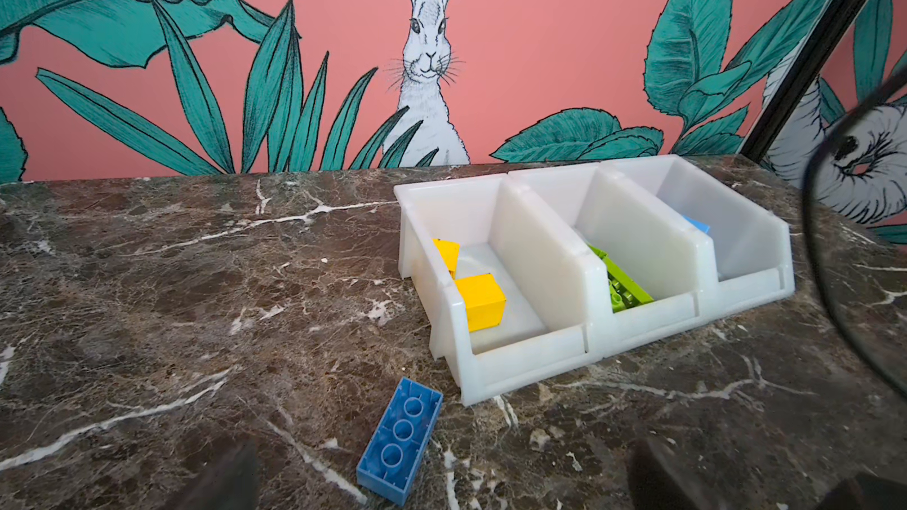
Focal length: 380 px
The yellow lego seen at (485, 299) lies roughly 22.8 centimetres from the fingertips.
In the plane at right angles to the fingers, the tool must move to align with the blue brick seen at (388, 465) by 2.8 centimetres left and 12.5 centimetres down.
The forward offset of the blue brick seen at (388, 465) from the gripper's fingertips along the tool axis is 8.6 centimetres.
